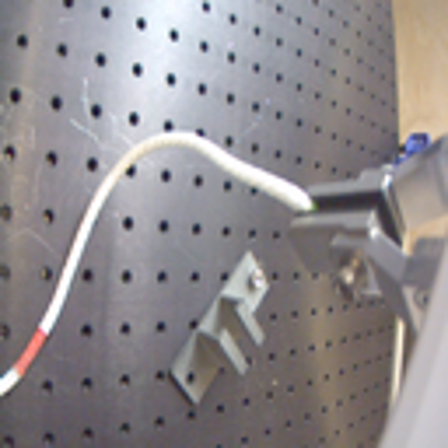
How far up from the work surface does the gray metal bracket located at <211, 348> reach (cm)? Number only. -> 2.9
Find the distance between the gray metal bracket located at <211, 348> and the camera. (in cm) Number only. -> 24.5
